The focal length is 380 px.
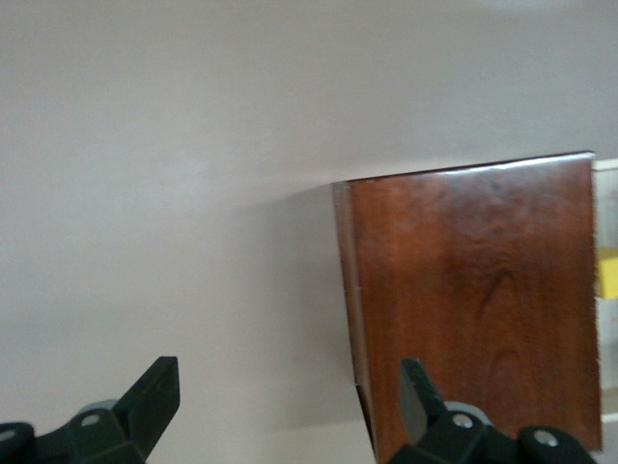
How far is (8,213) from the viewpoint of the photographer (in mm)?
597

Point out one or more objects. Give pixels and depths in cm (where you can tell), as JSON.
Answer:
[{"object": "yellow block", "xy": [608, 273]}, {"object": "box", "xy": [472, 300], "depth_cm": 40.2}]

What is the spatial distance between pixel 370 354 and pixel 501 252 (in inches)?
6.99

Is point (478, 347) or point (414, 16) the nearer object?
point (478, 347)

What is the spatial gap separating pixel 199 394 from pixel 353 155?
48.0cm

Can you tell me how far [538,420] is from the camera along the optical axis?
1.380 ft

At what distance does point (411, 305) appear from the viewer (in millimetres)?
402

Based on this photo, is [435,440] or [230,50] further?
[230,50]

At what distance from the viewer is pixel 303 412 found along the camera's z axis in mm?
645

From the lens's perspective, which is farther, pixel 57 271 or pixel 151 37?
pixel 57 271

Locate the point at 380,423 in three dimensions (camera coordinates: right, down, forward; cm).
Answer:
(7.7, 21.1, 41.8)

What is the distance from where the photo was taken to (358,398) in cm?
64.3

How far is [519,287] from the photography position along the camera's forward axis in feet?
1.316

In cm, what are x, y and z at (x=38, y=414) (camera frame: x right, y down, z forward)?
(-47.1, 30.6, 63.8)

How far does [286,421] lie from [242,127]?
50.2 cm

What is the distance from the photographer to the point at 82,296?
615mm

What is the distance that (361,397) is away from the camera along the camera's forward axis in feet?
1.743

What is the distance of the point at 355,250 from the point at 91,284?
0.470 metres
